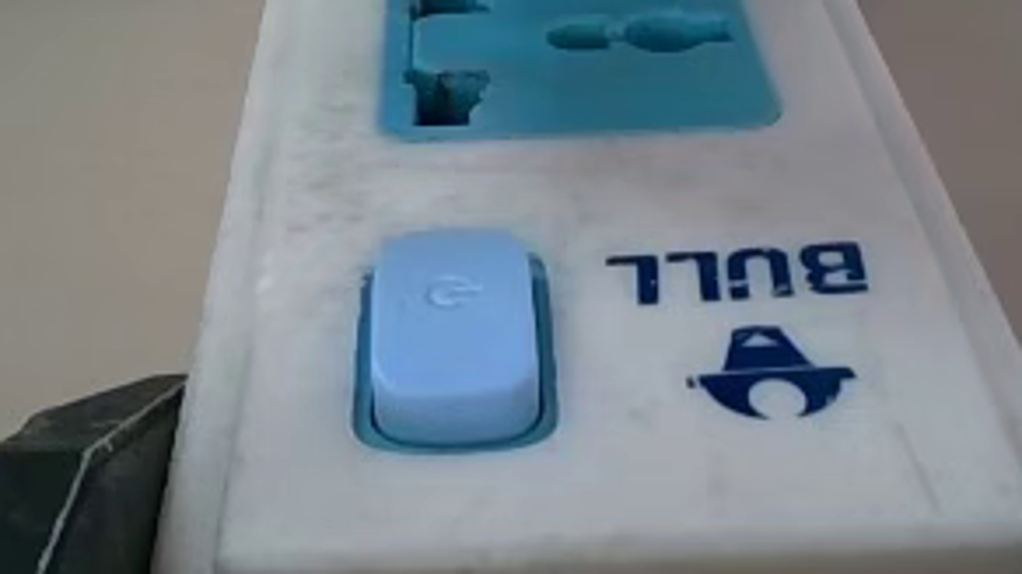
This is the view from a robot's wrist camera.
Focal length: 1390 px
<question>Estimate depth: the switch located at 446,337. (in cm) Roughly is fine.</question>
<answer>9 centimetres</answer>
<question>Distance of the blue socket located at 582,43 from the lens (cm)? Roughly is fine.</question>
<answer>12 centimetres</answer>
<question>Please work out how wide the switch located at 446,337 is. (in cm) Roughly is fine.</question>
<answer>1 centimetre</answer>
